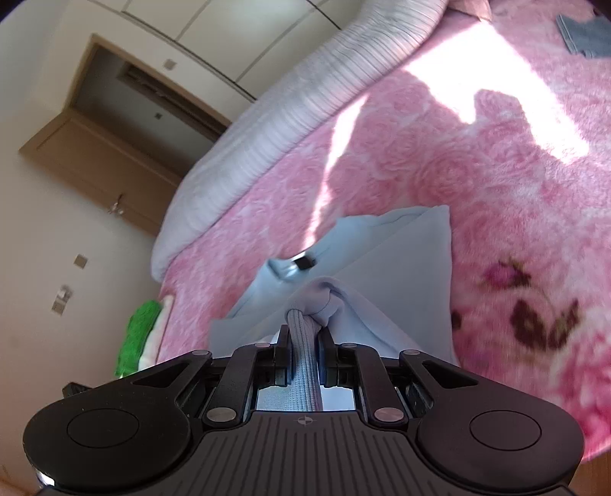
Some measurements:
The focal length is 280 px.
Operator: Tell me the distance from the viewpoint to point <226, 200>. Give it in millimetres.
Robot: It's about 876 mm away.
Operator: distance from camera to point <173, 261> (millimetres)?
Robot: 1159 mm, roughly.
Operator: How far into the scene is point <98, 66>, counting from the camera (millimetres)?
Robot: I'd estimate 1673 mm.
Operator: Say the depth of point <92, 364>. Give it in millimetres.
Robot: I'd say 1353 mm.
Operator: Please report the distance between the lens and point <278, 207>. Give it in millimetres.
Robot: About 646 mm.
Operator: If I drew a straight line from point <418, 221> to point <92, 364>, how long would it be (millimetres)?
Robot: Around 1930 mm.
Operator: Give me the range from the camera to point <418, 221>. Give it in millimetres.
Robot: Estimated at 320 mm.
Operator: Say whether point <155, 140> is located less than 1000 mm from the camera that shot this. Return a boolean.
Robot: False
